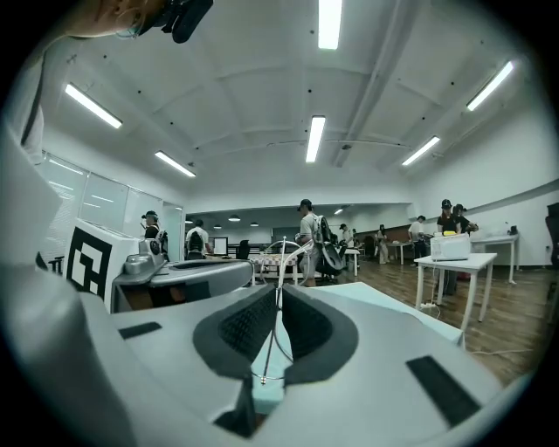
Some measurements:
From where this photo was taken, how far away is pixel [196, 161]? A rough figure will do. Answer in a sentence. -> Pixel [196, 161] has a depth from the camera of 3.32 m.
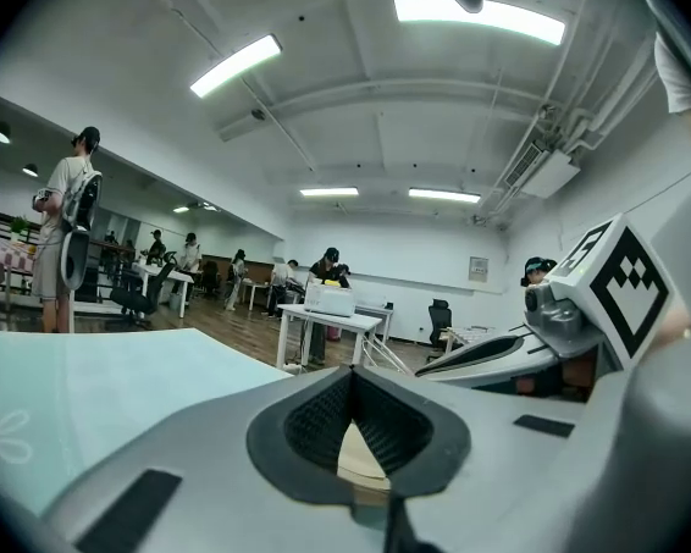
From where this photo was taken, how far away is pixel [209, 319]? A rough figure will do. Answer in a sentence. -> Pixel [209, 319] has a depth from the camera of 2.80 m.
